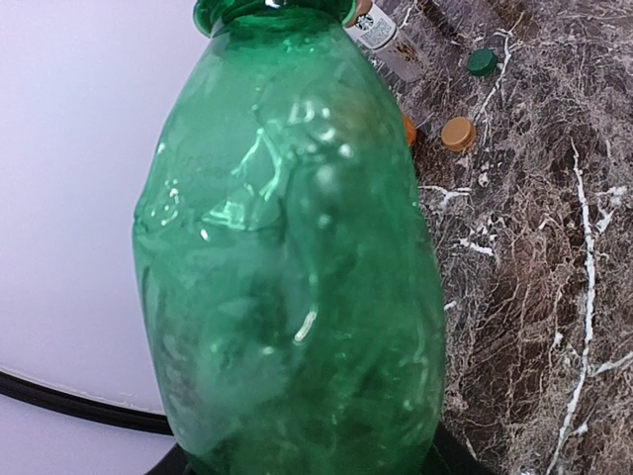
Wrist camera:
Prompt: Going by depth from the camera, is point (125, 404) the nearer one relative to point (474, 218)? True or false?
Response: false

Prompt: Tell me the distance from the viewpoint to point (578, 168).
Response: ~22.0 cm

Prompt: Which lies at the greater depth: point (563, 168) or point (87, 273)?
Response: point (87, 273)

